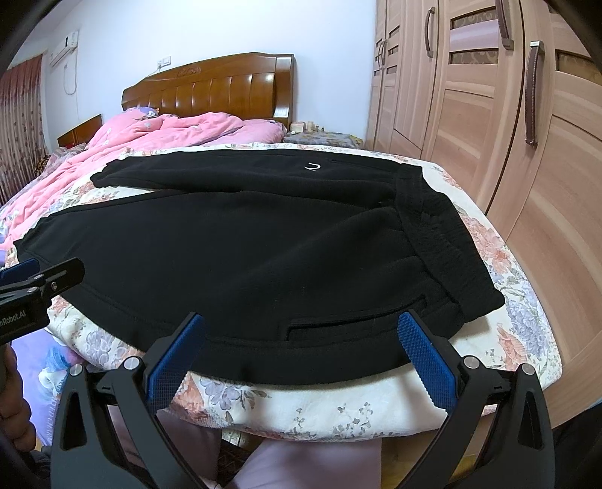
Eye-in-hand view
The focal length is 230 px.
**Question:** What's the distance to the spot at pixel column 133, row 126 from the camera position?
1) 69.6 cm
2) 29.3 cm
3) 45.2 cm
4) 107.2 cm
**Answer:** 4) 107.2 cm

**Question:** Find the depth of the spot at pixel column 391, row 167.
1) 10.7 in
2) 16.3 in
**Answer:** 2) 16.3 in

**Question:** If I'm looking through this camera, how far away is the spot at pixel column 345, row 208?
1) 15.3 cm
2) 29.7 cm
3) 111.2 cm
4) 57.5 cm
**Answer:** 2) 29.7 cm

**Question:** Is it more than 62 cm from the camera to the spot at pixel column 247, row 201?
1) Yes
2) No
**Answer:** 2) No

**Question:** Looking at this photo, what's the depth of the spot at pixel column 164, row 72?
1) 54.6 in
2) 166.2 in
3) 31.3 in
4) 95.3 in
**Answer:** 1) 54.6 in

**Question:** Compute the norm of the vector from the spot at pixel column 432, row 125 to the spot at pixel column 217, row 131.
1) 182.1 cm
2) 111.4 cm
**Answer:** 2) 111.4 cm

